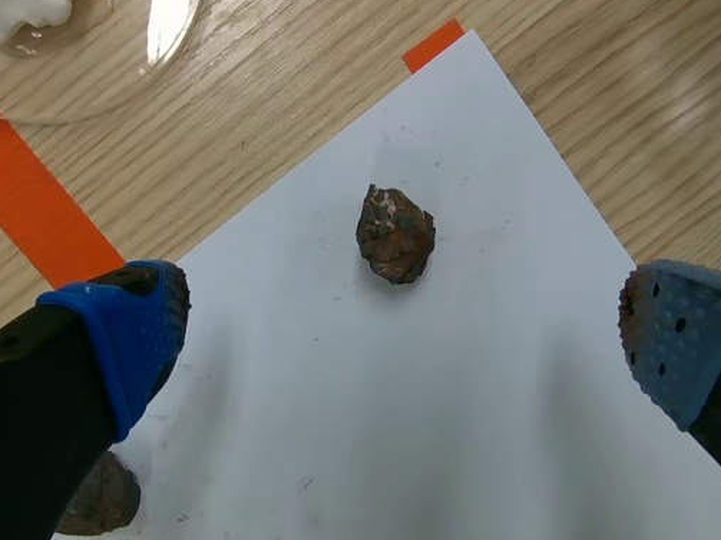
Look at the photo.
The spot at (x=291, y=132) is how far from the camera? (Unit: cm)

15.7 cm.

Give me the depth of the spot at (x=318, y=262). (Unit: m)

0.160 m.

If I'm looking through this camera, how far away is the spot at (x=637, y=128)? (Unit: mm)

168 mm.

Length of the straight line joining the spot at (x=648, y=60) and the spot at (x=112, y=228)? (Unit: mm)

161 mm.

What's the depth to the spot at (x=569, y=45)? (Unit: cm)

16.4 cm.

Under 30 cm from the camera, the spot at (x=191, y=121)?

Yes.

